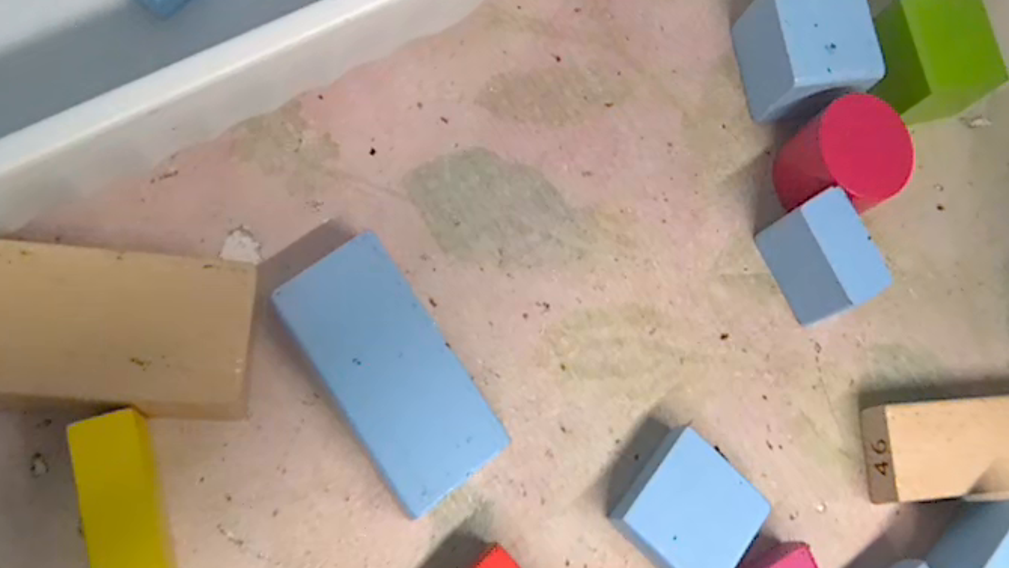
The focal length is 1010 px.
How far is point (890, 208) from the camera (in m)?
0.315
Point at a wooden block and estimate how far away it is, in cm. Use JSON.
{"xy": [56, 326], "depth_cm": 20.7}
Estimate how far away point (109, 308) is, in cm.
21.1
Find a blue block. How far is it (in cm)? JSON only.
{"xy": [347, 308], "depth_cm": 24.0}
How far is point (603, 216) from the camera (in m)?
0.283
